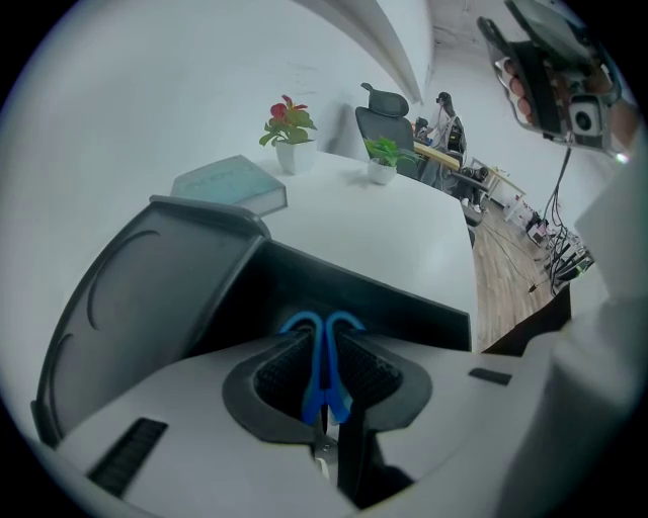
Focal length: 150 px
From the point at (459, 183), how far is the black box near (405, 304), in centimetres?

about 261.5 centimetres

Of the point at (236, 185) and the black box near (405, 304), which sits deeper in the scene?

the point at (236, 185)

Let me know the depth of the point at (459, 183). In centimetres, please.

about 160.8 centimetres

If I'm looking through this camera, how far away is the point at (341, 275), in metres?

about 0.089 metres

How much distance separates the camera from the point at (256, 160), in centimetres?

about 37.9 centimetres

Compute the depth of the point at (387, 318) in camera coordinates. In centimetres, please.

about 10.6 centimetres

